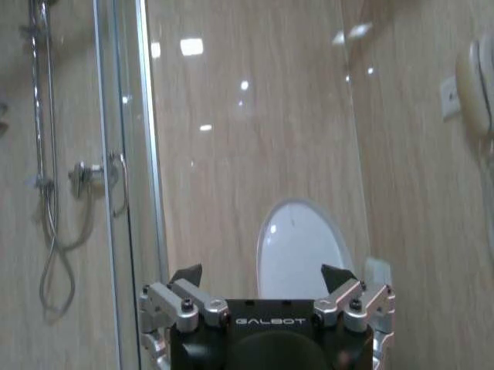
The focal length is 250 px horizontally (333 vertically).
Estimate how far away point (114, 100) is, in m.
0.856
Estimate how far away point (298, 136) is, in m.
1.348
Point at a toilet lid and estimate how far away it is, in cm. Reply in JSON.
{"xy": [299, 239], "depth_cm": 105.4}
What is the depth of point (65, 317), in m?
1.120
